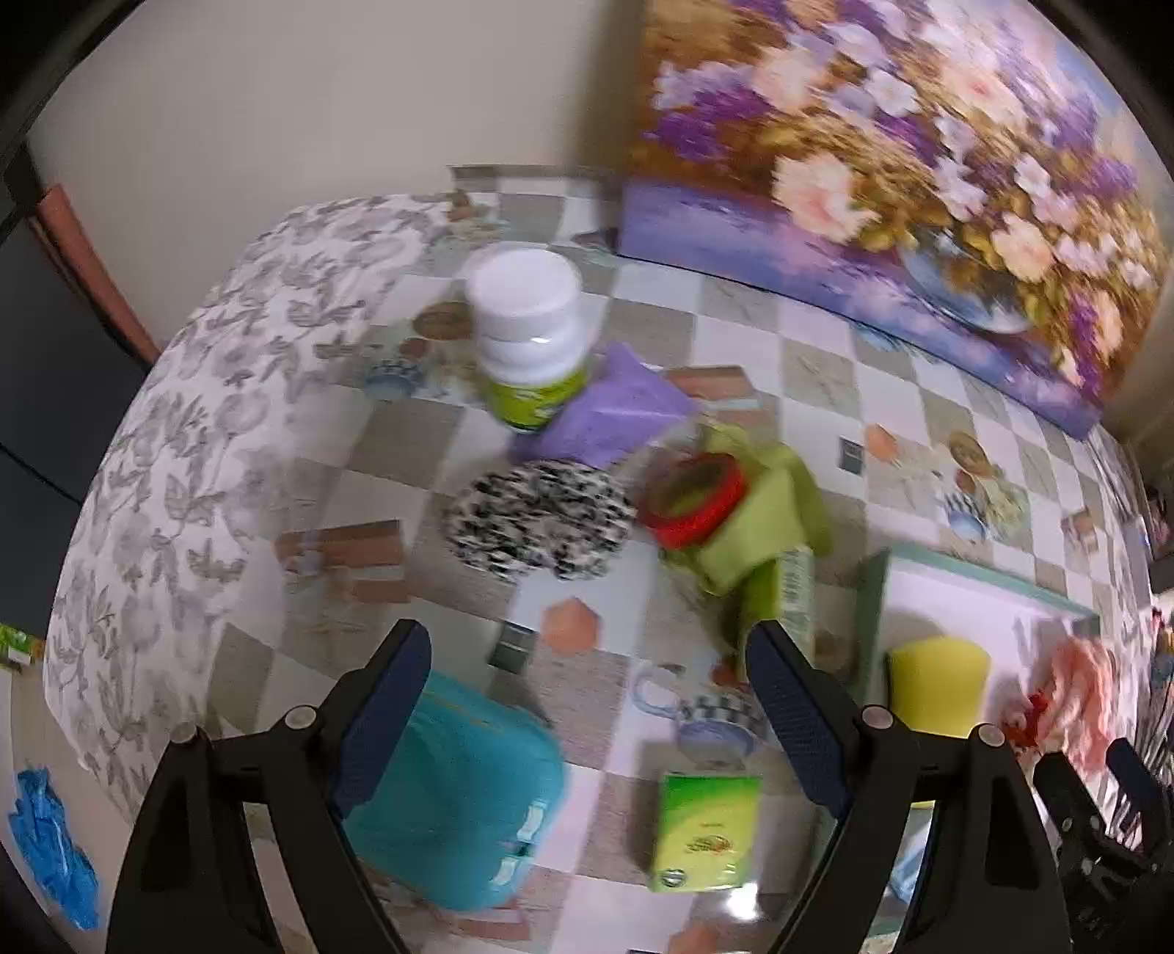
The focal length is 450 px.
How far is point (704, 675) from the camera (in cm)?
21.5
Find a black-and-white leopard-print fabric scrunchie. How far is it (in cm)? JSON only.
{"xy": [560, 514], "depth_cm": 20.7}
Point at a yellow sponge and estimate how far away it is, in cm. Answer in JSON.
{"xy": [939, 674], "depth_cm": 17.5}
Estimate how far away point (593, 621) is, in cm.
22.6
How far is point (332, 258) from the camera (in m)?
0.358
